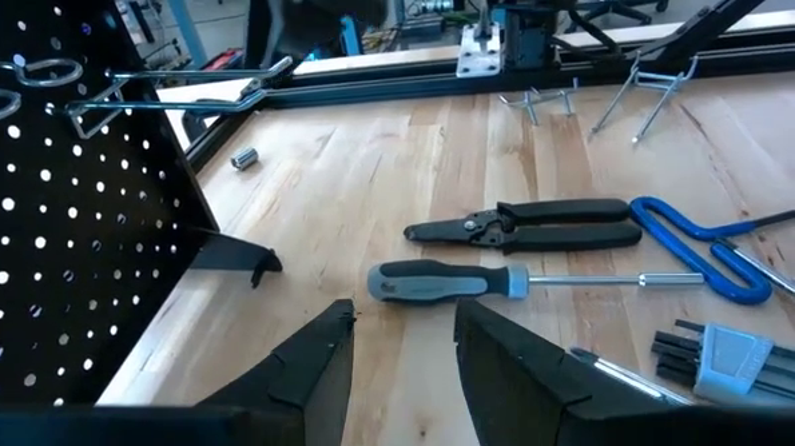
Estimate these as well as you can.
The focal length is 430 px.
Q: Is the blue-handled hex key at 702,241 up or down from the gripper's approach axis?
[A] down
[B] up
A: A
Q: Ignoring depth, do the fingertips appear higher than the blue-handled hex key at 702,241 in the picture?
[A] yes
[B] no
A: B
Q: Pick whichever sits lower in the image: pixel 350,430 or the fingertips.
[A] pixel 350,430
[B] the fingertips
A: A
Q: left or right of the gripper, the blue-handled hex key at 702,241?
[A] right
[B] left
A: A
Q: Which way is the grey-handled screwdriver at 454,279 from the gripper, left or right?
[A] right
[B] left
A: A
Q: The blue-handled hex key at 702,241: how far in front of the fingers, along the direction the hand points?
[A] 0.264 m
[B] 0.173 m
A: B
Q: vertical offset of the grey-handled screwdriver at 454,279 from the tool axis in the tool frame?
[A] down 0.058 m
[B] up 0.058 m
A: A
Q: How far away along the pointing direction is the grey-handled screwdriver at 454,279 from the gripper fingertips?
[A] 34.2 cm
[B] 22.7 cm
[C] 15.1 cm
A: C
